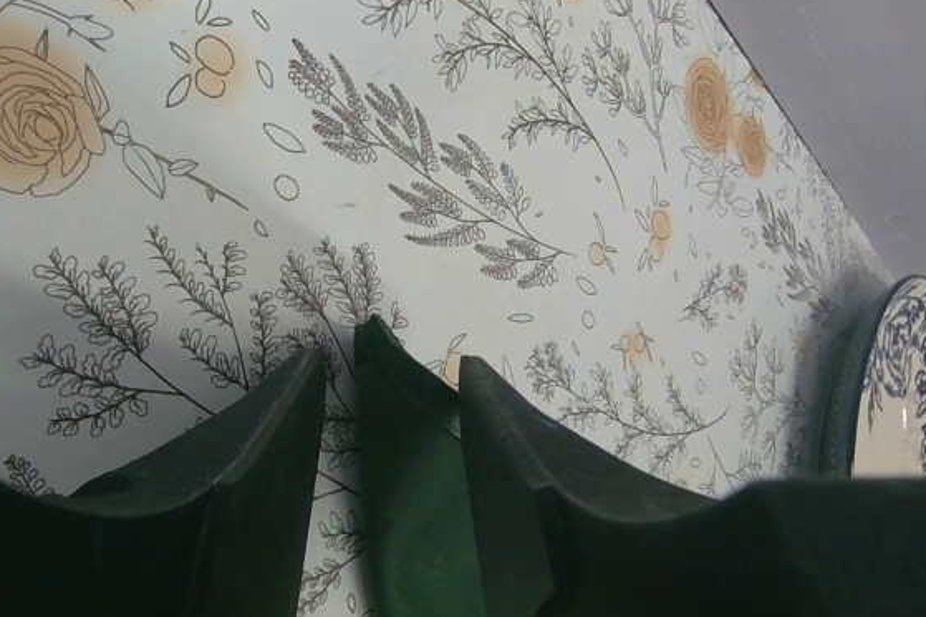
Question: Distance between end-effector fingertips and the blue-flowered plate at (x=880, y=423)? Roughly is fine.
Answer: 14 in

